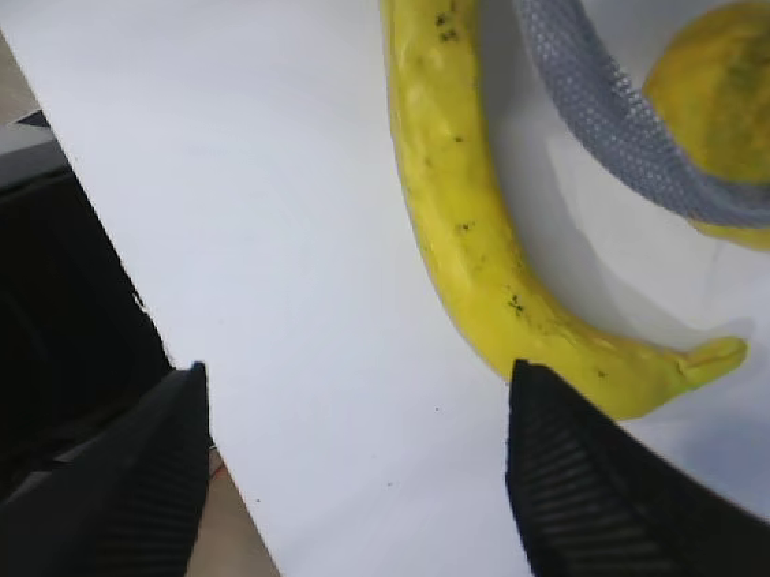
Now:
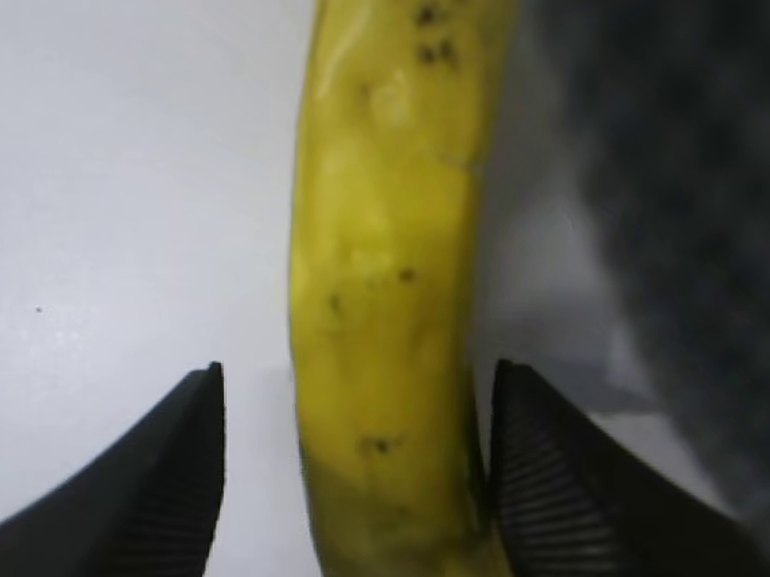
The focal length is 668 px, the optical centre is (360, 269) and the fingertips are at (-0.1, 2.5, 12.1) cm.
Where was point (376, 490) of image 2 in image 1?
[468, 251]
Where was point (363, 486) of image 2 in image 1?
[461, 250]
